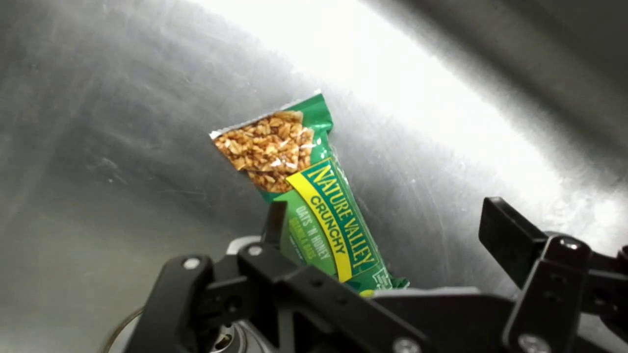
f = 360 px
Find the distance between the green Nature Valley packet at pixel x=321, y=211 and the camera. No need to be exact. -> 0.19 m.
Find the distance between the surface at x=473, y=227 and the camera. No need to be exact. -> 0.22 m.
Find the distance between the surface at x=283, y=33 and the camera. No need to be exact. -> 0.19 m.
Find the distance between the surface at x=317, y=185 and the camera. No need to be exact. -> 0.18 m.
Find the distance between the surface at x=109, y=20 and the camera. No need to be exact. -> 0.18 m.
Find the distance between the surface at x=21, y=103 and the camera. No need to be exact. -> 0.18 m.
